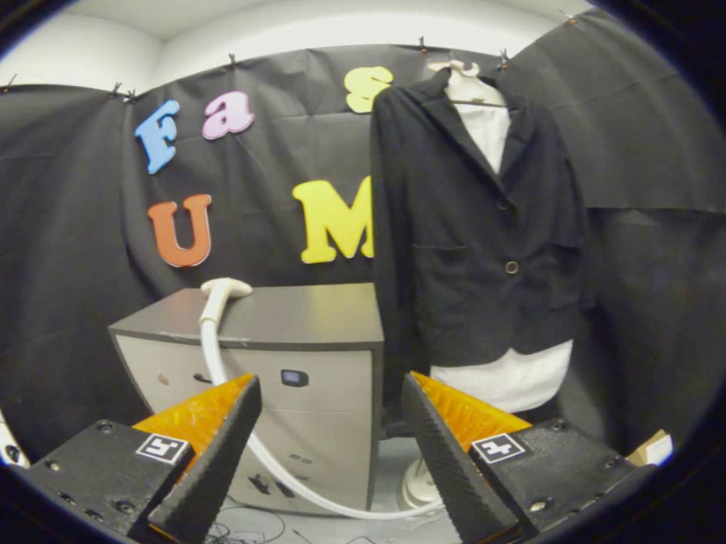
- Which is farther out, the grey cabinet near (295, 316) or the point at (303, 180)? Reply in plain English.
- It would be the point at (303, 180).
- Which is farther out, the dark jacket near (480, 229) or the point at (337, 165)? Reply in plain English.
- It would be the point at (337, 165).
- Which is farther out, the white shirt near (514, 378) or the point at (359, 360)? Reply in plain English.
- It would be the white shirt near (514, 378).
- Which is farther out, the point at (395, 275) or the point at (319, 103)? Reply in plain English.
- It would be the point at (319, 103).
